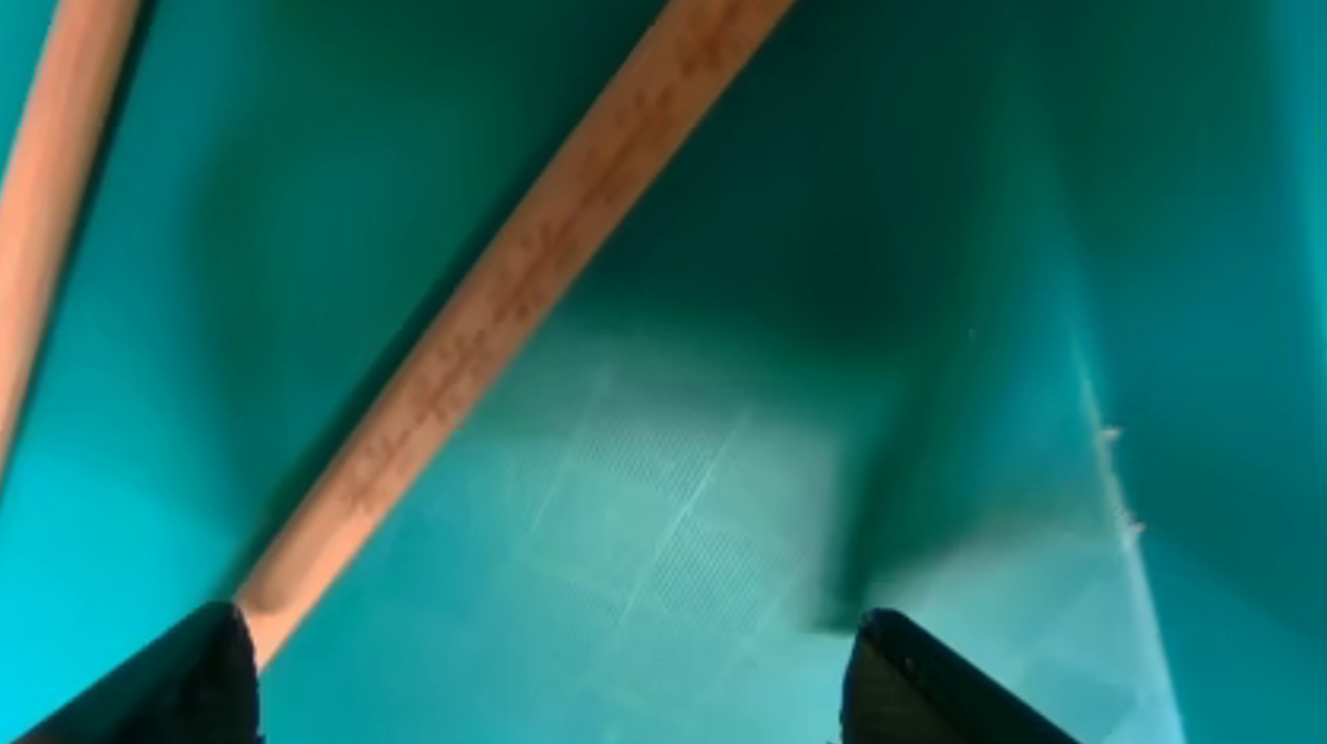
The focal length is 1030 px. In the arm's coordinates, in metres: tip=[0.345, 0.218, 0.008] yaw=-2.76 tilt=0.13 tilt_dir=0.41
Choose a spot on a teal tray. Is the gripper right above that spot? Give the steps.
Teal tray: at (958, 368)
Going straight down, the gripper lands at: (559, 576)
Gap right in the image ≈ 0.035 m
Gap up in the image ≈ 0.027 m
Image right, in the arm's axes = (cos(yaw), sin(yaw)) = (cos(-2.76), sin(-2.76)) = (-0.928, -0.372)
Image up, in the arm's axes = (-sin(yaw), cos(yaw)) = (0.372, -0.928)
Move = gap right · image right + gap up · image up = 0.035 · (-0.928, -0.372) + 0.027 · (0.372, -0.928) = (-0.022, -0.038) m
Target = tip + move = (0.345, 0.218) + (-0.022, -0.038) = (0.323, 0.180) m
Length of the move = √((-0.022)² + (-0.038)²) = 0.044 m
Lined up (within 0.02 m)? 0.044 ≥ 0.02, so no
